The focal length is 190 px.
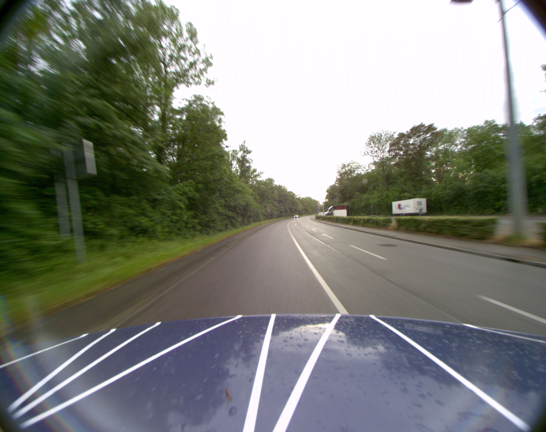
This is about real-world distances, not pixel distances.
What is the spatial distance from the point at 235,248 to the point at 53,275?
633 cm

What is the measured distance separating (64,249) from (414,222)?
15.7 m

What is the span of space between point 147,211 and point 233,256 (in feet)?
17.2

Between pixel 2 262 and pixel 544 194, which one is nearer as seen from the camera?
pixel 2 262

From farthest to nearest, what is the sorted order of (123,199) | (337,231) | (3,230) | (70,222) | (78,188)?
(337,231), (123,199), (78,188), (70,222), (3,230)

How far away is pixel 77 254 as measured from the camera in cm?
573

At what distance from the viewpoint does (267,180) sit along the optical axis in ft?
218

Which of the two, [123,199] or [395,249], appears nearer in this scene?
[395,249]

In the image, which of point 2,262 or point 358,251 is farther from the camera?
point 358,251

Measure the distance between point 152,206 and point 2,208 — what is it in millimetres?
6544

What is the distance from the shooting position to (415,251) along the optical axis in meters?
7.78

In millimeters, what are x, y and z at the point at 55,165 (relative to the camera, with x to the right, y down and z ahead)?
(-6583, -1585, 5784)

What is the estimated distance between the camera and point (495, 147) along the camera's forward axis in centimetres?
2845

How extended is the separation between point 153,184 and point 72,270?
670 cm

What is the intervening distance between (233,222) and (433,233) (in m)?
18.7

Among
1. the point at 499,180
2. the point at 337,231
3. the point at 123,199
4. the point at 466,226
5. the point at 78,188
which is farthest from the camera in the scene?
the point at 499,180

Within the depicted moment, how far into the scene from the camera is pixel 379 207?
41.9 metres

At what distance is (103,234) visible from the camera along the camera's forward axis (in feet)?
24.2

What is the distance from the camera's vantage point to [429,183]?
35586mm

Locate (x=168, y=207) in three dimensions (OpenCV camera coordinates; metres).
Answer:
(-6.44, -0.64, 11.72)

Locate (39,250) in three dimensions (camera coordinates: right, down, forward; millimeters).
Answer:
(-6055, 828, 4950)

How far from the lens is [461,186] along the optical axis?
25.4m

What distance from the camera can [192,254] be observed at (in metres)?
8.17
